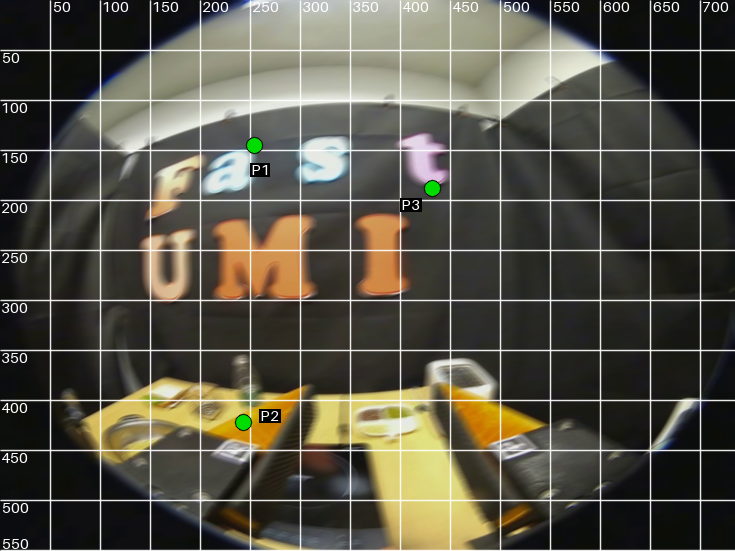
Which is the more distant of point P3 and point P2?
It's point P3.
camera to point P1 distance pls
Looks like 831 mm.
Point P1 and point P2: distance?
It comes to 1121 mm.
